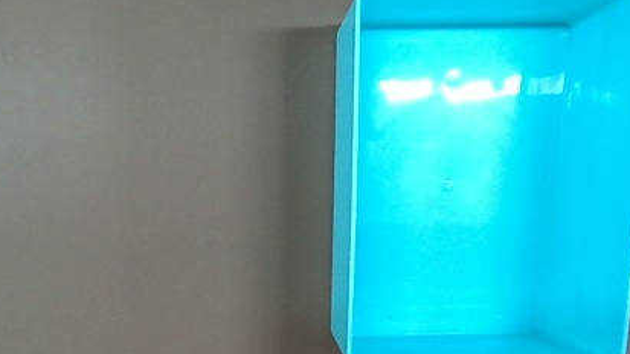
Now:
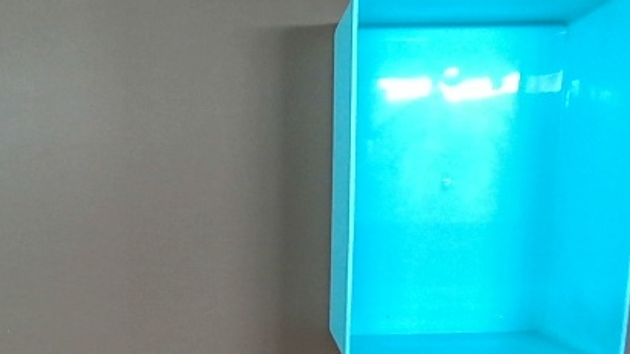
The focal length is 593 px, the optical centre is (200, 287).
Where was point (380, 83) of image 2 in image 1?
[382, 84]
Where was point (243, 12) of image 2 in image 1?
[245, 14]
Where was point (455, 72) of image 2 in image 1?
[457, 74]
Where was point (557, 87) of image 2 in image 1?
[559, 89]
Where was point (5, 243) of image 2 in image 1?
[6, 243]
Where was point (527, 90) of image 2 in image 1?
[528, 92]
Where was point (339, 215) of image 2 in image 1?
[341, 217]
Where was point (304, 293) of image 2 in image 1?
[305, 294]
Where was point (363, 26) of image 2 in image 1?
[366, 28]
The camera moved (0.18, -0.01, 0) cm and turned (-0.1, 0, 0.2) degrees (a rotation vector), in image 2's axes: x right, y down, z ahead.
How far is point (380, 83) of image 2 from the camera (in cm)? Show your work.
Match in image 1: (382, 84)
Lens distortion: small
Without the rotation = (382, 84) rotated by (0.1, 0, -0.2) degrees = (381, 82)
Shift in x = 381 − 380 = 1 px, too small to triangulate
Estimated depth ≈ 54.9 cm
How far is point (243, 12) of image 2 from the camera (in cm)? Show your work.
Match in image 1: (245, 14)
Lens distortion: small
Without the rotation = (245, 14) rotated by (0.1, 0, -0.2) degrees = (244, 13)
Shift in x = 244 − 243 = 1 px, too small to triangulate
Estimated depth ≈ 54.0 cm
